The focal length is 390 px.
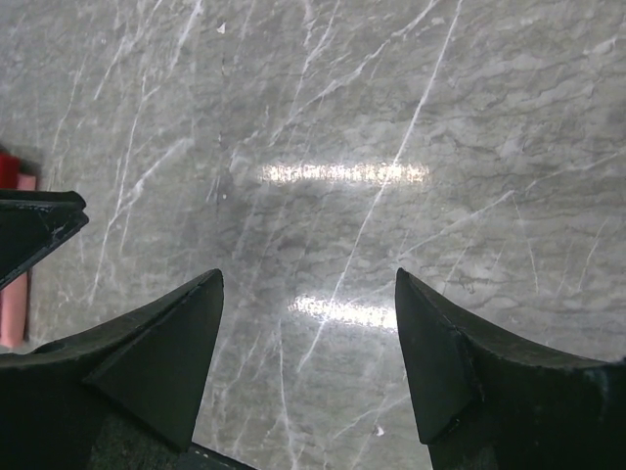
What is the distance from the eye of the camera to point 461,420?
0.078m

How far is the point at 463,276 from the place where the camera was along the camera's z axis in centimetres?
27.3

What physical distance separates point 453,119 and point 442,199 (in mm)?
57

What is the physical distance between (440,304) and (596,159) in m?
0.199

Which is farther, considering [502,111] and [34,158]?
[34,158]

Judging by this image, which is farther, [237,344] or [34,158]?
[34,158]

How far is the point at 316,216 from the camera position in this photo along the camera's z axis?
1.062 feet

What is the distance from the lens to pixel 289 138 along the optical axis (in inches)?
13.13

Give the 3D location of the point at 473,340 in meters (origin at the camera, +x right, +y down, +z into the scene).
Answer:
(0.033, 0.023, 0.081)

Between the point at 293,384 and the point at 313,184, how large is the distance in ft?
0.576

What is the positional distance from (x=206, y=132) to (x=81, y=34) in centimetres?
24.0

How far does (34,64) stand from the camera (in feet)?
1.649

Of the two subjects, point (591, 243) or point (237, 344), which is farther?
point (237, 344)

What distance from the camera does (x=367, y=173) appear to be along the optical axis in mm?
303

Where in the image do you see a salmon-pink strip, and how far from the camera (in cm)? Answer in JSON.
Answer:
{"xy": [12, 314], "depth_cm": 51.0}

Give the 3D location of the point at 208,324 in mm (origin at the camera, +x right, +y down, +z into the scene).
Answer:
(-39, 31, 132)

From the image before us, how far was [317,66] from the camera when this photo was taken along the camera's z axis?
31.9 cm

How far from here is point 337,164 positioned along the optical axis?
12.36 inches
